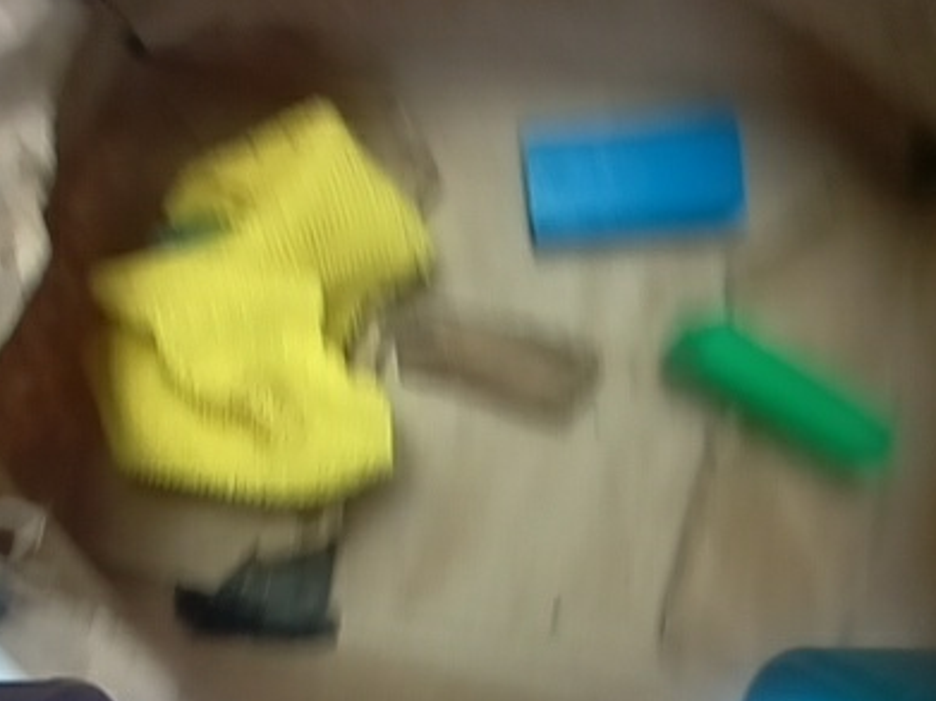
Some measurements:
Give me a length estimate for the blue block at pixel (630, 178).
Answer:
about 62 mm
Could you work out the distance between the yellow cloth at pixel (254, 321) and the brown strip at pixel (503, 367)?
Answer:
about 76 mm
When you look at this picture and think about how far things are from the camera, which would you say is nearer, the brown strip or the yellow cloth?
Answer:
the yellow cloth
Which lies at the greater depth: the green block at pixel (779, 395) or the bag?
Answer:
the bag
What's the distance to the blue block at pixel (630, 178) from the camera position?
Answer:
about 220 mm
